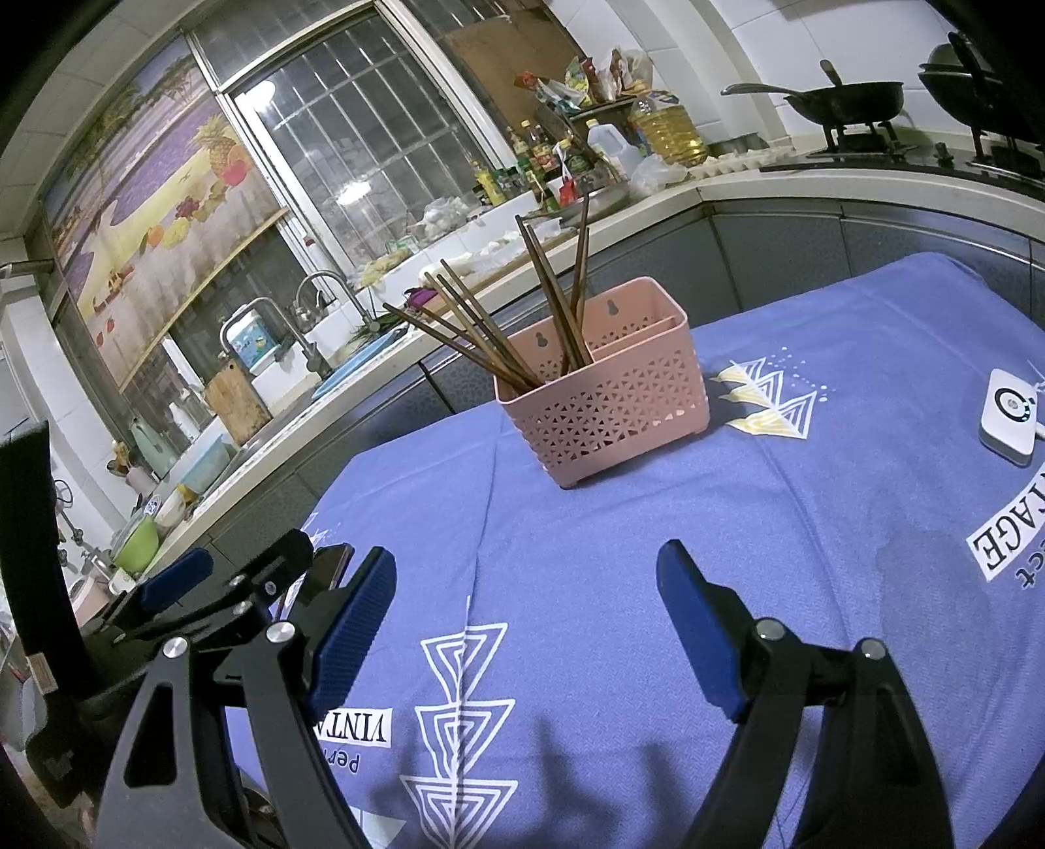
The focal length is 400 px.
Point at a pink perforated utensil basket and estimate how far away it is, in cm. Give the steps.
Position in the image: (640, 396)
Edges: (512, 420), (693, 344)
Size in pixels = √((693 - 512)² + (420 - 344)²) = 196 px
Physical size ≈ 15.3 cm
Depth = focal length × physical size / size in pixels = 400 × 15.3 / 196 = 31.2 cm
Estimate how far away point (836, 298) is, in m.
0.358
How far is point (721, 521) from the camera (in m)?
0.256
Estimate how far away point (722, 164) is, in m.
0.702
